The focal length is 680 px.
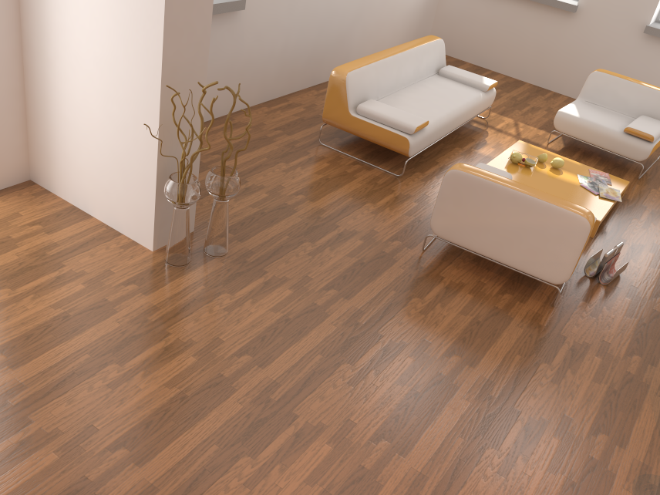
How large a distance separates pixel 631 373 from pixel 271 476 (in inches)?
86.1

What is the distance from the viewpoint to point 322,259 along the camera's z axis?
426 cm

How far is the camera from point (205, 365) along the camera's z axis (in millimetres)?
3291

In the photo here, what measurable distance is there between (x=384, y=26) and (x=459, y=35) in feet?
4.63

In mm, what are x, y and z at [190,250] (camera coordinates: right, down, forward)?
(-810, 20, 3938)

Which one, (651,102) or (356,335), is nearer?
(356,335)

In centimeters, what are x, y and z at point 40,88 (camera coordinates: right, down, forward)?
(-172, -95, 402)

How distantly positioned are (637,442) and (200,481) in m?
2.13

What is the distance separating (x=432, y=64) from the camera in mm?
6686

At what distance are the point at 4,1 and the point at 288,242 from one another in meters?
2.13

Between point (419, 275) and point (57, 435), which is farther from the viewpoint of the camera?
point (419, 275)

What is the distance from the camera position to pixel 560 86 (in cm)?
821

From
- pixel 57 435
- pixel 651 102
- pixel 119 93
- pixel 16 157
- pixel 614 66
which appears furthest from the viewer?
pixel 614 66

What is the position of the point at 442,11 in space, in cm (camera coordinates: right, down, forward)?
(142, -299, 866)

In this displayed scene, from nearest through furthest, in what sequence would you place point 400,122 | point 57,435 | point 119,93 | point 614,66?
1. point 57,435
2. point 119,93
3. point 400,122
4. point 614,66

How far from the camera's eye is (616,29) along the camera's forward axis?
766 cm

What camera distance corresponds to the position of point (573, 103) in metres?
6.76

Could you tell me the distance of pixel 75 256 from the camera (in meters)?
3.83

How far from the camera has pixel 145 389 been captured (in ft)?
10.1

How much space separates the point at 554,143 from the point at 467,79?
1.07 meters

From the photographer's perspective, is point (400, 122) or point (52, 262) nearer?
point (52, 262)

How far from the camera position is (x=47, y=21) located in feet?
12.4

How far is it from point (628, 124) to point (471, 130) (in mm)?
1451
